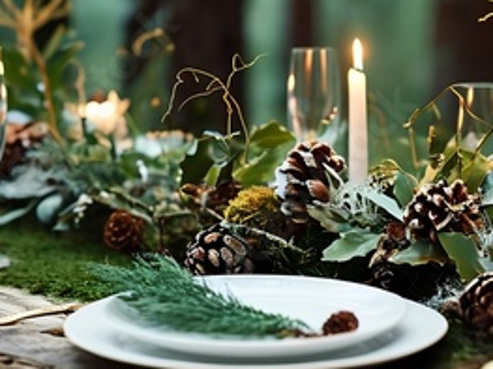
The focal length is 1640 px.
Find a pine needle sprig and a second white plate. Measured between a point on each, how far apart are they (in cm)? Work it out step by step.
Pine needle sprig: pixel (190, 302), depth ≈ 118.6 cm
Second white plate: pixel (278, 302), depth ≈ 125.0 cm
Gap in the image plane ≈ 6.2 cm
Depth gap = 125.0 - 118.6 = 6.4 cm
Total distance = √(gap in the image plane² + depth gap²) = √(6.2² + 6.4²) = 8.9 cm
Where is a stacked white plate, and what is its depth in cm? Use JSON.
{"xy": [265, 354], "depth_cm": 109.7}
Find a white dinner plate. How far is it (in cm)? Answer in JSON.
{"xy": [195, 366], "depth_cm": 109.1}
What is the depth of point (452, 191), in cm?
130.2
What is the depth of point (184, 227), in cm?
156.0
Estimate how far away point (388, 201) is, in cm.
133.6
